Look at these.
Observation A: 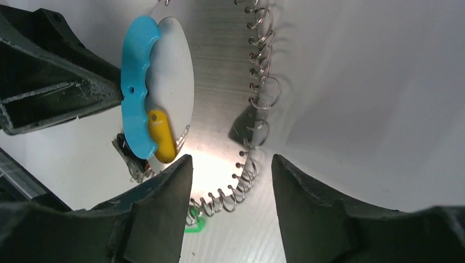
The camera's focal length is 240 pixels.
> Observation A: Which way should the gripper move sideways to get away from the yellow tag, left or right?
right
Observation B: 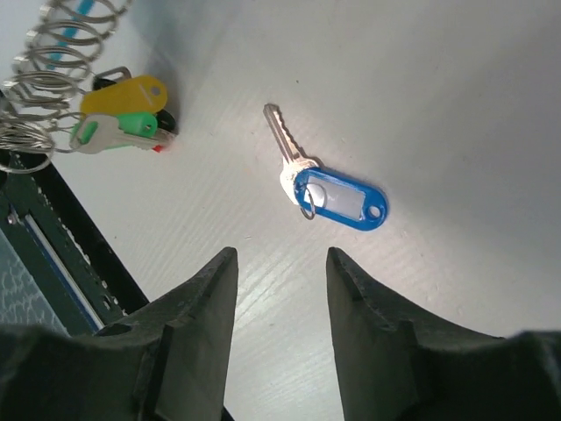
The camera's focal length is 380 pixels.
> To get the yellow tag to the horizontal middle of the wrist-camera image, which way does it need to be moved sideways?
right
